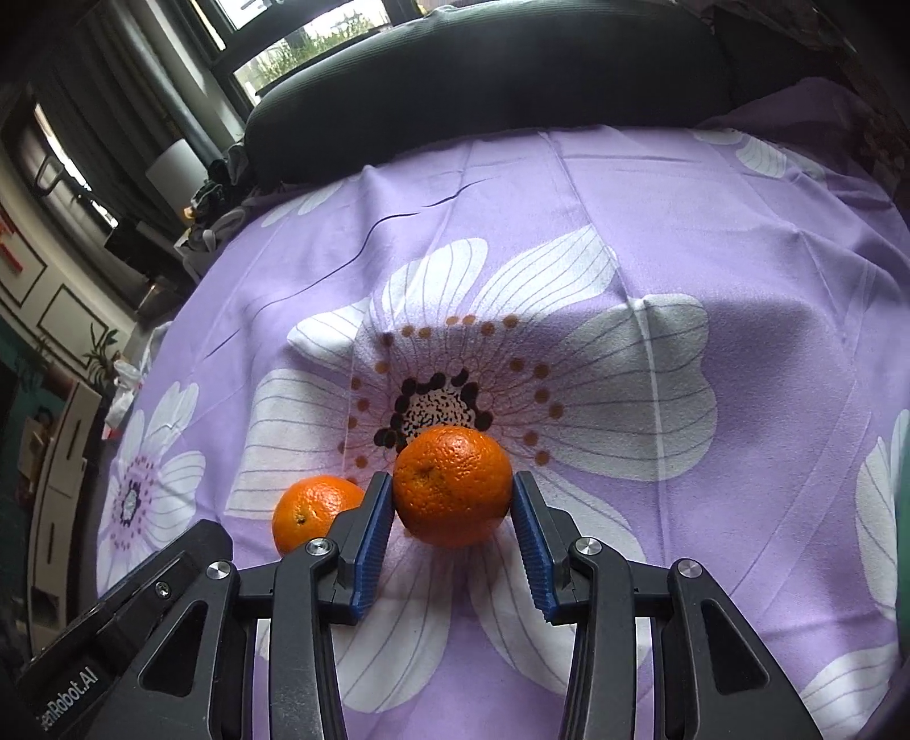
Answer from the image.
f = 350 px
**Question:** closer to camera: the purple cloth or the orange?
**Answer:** orange

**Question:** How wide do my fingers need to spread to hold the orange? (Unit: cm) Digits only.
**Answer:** 3.9

